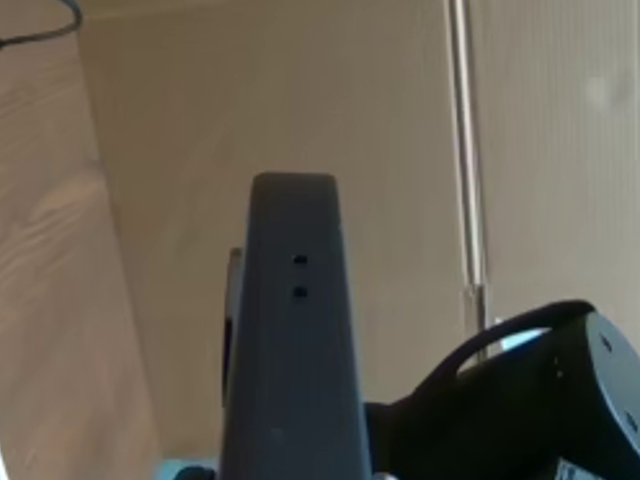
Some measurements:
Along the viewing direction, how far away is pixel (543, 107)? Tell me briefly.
About 97.7 centimetres from the camera.
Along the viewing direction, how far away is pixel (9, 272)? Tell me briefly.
About 72.3 centimetres from the camera.
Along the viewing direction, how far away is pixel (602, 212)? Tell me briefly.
About 101.8 centimetres from the camera.
